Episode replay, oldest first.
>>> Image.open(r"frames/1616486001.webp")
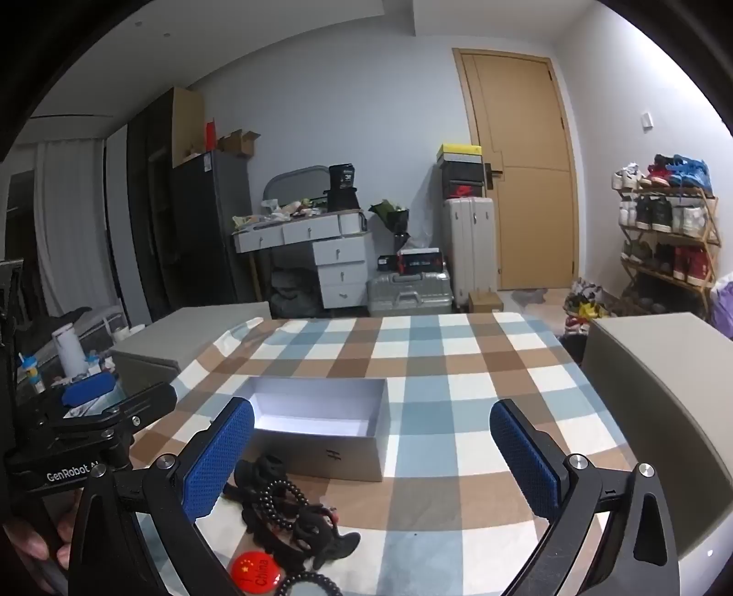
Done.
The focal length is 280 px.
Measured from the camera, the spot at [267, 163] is 2.0 meters away.
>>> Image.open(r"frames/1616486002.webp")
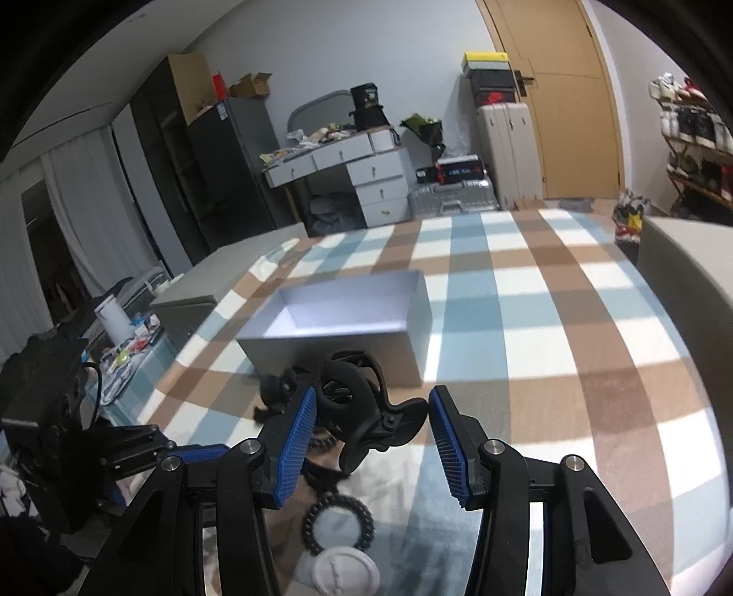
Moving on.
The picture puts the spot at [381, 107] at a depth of 1.4 meters.
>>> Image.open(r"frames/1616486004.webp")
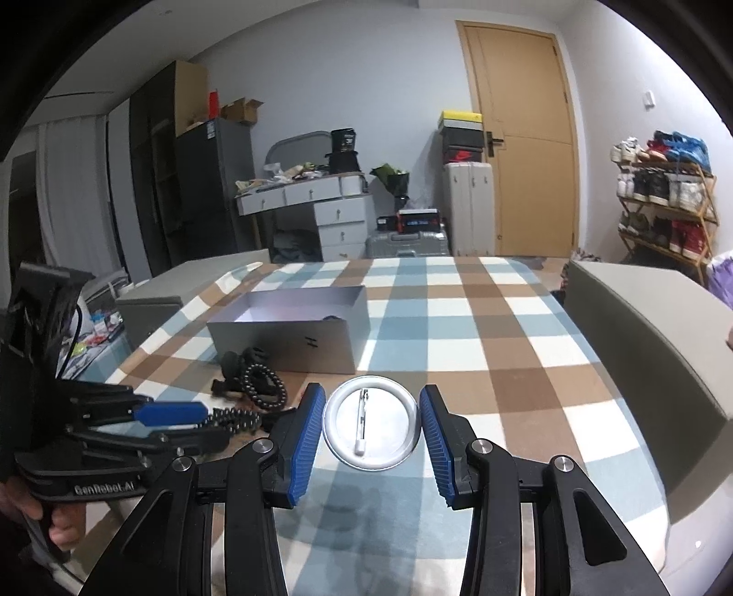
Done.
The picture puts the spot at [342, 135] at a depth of 1.5 meters.
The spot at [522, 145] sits 1.7 meters from the camera.
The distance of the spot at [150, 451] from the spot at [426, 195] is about 1.9 meters.
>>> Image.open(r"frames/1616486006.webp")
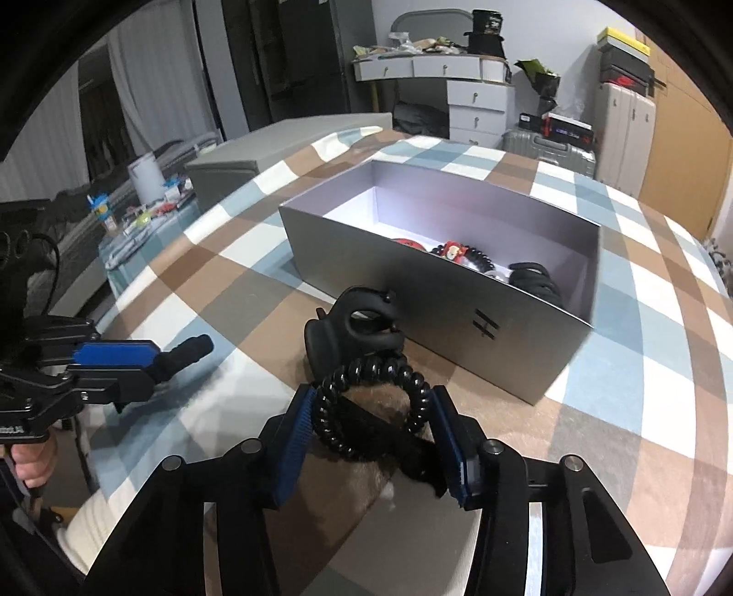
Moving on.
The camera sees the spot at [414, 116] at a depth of 1.5 meters.
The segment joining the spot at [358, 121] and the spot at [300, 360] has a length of 0.5 meters.
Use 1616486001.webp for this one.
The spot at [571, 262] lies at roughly 1.9 meters from the camera.
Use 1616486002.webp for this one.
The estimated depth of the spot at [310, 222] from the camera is 2.1 meters.
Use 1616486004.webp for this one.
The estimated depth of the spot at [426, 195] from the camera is 1.7 meters.
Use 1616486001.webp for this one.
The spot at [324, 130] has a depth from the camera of 1.9 meters.
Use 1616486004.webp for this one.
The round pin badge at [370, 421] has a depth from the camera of 0.1 meters.
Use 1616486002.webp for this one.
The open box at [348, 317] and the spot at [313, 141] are 1.8 meters apart.
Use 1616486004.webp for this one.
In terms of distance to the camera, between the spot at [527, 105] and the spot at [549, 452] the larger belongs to the spot at [527, 105].
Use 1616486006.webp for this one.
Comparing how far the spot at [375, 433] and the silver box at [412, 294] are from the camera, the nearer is the spot at [375, 433].
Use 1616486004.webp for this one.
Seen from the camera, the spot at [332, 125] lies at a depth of 1.8 meters.
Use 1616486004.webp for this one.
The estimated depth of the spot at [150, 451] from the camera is 0.1 meters.
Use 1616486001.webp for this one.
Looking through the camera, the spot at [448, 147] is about 1.5 meters away.
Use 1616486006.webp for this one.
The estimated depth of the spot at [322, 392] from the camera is 0.1 meters.
